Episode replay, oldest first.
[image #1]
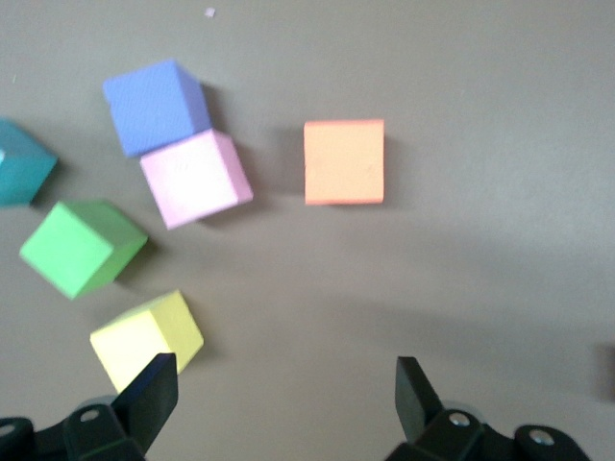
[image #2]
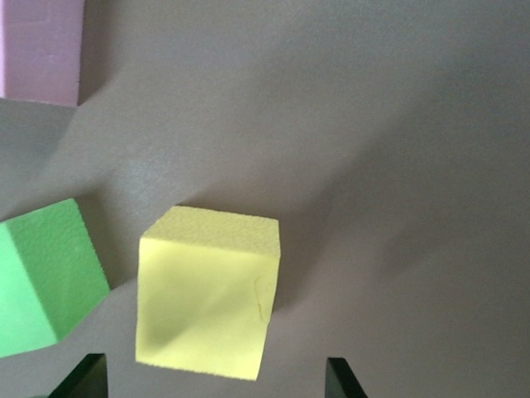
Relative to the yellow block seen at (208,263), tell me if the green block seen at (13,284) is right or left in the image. left
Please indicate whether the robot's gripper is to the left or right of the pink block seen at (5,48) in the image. right
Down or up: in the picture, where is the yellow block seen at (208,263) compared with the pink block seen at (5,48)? down
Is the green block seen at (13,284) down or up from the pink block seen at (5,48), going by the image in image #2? down
